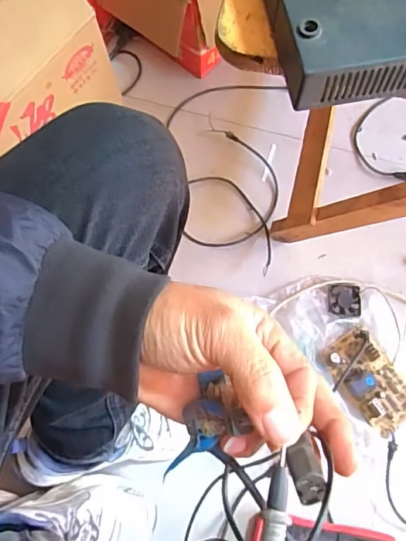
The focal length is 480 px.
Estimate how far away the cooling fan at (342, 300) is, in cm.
79.5
